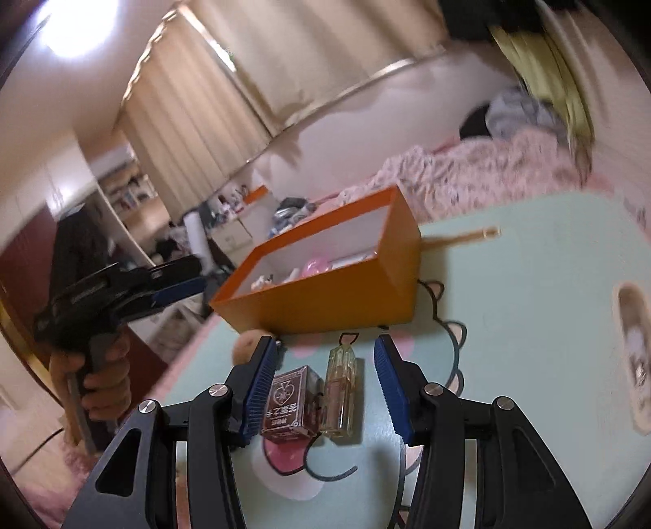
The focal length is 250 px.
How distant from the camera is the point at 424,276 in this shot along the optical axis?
222mm

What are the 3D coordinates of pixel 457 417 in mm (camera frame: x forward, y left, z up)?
(58, -39, -42)

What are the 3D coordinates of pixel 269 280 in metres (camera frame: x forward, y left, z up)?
(0.333, 0.075, -0.006)

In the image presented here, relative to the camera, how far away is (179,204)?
2.03 metres

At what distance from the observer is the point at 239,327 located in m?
0.30

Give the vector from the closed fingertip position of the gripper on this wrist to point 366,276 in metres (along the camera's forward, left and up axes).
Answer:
(0.042, -0.028, 0.036)

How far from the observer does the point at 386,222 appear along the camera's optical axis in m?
0.18

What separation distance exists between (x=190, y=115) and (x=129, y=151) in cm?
127.7

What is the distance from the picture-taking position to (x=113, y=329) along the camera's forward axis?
0.526 feet

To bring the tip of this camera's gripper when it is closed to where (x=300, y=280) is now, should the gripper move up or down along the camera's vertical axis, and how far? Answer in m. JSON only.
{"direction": "up", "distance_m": 0.033}

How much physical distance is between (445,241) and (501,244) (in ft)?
0.22

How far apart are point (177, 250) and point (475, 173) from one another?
2.33 m

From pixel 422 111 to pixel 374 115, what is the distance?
0.915 feet

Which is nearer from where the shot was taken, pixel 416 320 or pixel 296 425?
pixel 296 425

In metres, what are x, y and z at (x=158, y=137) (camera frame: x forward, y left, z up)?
(1.662, 1.536, 1.282)

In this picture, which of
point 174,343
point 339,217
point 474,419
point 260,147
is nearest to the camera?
point 474,419

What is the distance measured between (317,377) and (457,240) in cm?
19.1

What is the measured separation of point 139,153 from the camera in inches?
71.75

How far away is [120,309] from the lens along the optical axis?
0.18 meters

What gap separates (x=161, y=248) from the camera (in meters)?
1.97

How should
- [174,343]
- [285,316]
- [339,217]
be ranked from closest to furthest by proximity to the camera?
[285,316]
[339,217]
[174,343]

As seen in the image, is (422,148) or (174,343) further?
(174,343)

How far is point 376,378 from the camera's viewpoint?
6.48 inches

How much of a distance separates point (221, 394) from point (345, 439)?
105mm

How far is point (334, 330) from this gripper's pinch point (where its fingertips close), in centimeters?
10.4

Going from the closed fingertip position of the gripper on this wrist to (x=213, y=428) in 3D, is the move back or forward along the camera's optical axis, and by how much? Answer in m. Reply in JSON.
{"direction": "back", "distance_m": 0.073}

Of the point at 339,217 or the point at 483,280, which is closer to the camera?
the point at 483,280
